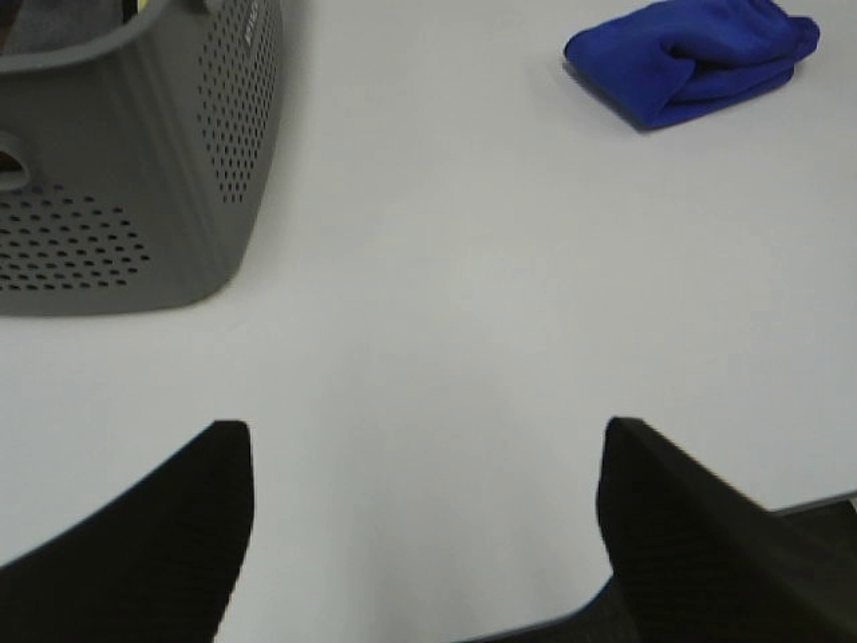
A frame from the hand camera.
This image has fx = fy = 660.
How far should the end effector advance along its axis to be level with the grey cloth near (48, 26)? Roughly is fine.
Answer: 35 cm.
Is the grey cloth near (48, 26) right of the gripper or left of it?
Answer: Left.
